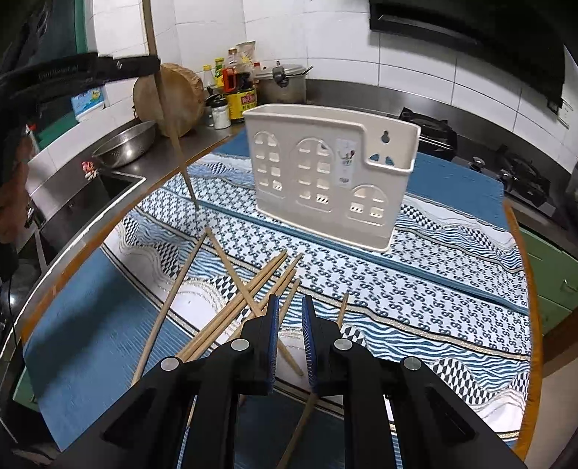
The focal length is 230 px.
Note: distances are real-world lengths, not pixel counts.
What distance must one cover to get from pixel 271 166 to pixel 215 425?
25.4 centimetres

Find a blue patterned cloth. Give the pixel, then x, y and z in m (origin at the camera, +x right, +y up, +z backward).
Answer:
(435, 289), at (0.168, -0.060, -0.215)

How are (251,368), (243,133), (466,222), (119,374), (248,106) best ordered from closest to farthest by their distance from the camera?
(251,368), (119,374), (466,222), (243,133), (248,106)

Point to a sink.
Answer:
(84, 199)

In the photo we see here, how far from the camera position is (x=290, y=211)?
28.5 centimetres

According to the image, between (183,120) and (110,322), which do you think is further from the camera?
(183,120)

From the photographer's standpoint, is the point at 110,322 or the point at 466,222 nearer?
the point at 110,322

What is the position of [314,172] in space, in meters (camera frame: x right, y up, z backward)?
(0.026, 0.065, -0.231)

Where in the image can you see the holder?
(324, 174)

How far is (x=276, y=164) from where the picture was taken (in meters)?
0.252

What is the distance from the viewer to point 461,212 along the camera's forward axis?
30.5 centimetres

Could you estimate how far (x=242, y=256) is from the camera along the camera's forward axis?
27.3 centimetres

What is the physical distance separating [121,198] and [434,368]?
0.662 metres

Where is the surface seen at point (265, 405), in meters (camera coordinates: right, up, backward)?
(-0.020, -0.144, -0.152)

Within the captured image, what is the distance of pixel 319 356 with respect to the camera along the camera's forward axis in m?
0.069

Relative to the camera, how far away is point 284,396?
15.8 centimetres

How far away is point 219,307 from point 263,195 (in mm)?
155

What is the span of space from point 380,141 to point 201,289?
264 mm

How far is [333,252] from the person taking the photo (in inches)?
10.52

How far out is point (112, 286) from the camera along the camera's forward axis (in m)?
0.248
